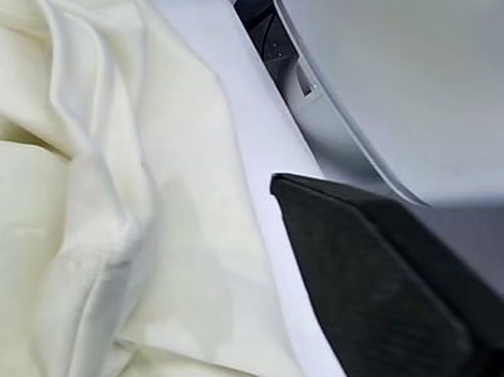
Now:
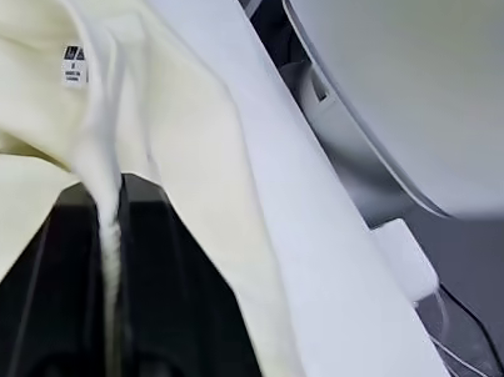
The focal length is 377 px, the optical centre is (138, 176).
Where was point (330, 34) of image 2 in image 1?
[320, 31]
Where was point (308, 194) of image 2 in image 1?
hidden
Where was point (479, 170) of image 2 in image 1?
[458, 163]
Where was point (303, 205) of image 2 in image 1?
hidden
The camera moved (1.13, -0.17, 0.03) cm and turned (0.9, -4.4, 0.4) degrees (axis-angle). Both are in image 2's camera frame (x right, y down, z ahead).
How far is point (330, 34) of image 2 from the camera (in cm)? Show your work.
In image 1: (320, 31)
Lens distortion: small
With the camera's turn undone = (320, 31) rotated by (-0.9, 4.4, -0.4) degrees = (355, 31)
Shift in x = 355 - 330 = 25 px
Pixels from centre = 355 - 138 = 217 px
Depth = (focal length × move right - pixels from centre × move ahead) / shift = (377 × 1.13 - 217 × 0.03) / 25 = (426.01 - 6.51) / 25 = 419.5 / 25 = 16.8 cm
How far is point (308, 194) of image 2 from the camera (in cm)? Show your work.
In image 1: hidden, so can't triangulate
Estimated depth ≈ 18.8 cm
